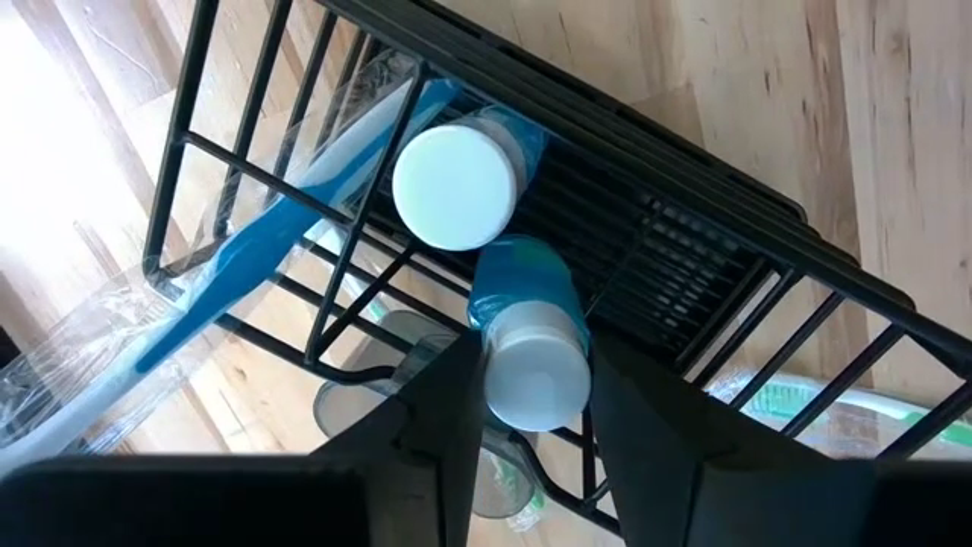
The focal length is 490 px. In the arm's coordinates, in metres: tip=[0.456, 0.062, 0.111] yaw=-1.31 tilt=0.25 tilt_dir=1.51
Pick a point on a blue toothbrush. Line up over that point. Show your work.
Blue toothbrush: pixel (260, 260)
Where the gripper would land: (534, 364)
Offset right in the image ~ -0.055 m
Offset up in the image ~ 0.024 m
Image right, in the arm's axes = (cos(yaw), sin(yaw)) = (cos(-1.31), sin(-1.31)) = (0.258, -0.966)
Image up, in the arm's axes = (-sin(yaw), cos(yaw)) = (0.966, 0.258)
Move = offset right * image right + offset up * image up = -0.055 * (0.258, -0.966) + 0.024 * (0.966, 0.258) = (0.009, 0.059) m
Target = tip + move = (0.456, 0.062) + (0.009, 0.059) = (0.465, 0.121) m
Distance to move = sqrt(0.009**2 + 0.059**2) = 0.060 m
Lined up before the move (within 0.02 m)? 0.060 >= 0.02, so no
